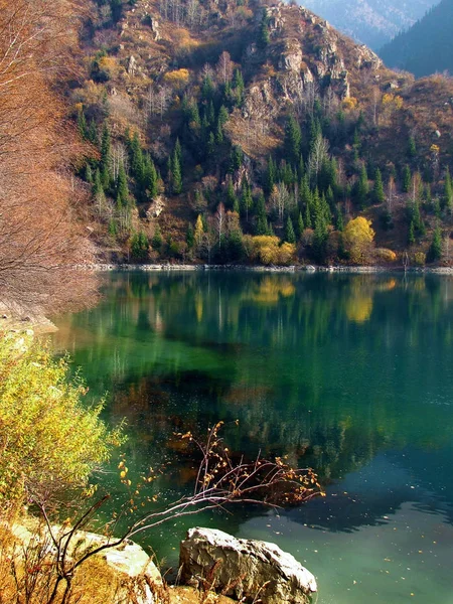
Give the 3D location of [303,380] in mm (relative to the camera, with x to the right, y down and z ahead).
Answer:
(3916, 3967, 24516)

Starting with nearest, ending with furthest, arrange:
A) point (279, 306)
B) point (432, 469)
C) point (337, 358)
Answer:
1. point (432, 469)
2. point (337, 358)
3. point (279, 306)

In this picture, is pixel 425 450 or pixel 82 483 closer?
pixel 82 483

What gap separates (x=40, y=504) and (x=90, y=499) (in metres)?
9.43

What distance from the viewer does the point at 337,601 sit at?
880 cm

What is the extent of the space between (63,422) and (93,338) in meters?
25.1

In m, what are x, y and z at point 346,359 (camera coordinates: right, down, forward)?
(7.26, 3.49, 29.08)

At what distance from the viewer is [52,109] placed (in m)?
12.2

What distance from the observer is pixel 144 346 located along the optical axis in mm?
31719

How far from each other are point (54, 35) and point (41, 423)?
758 cm

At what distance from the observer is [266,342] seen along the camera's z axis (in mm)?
34031

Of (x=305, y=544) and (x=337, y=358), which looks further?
(x=337, y=358)

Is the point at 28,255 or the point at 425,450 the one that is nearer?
the point at 28,255

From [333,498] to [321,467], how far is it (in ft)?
6.56

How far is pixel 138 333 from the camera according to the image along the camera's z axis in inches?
1432

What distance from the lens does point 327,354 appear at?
30359mm

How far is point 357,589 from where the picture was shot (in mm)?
9195

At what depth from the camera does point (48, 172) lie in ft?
48.5

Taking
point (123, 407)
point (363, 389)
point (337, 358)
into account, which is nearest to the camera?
point (123, 407)

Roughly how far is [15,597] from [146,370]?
72.7 feet

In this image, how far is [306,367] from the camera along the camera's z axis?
27.0 m

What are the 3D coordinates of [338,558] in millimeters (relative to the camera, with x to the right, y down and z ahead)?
(2370, 5410, 10180)

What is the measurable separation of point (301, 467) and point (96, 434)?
6.79 m
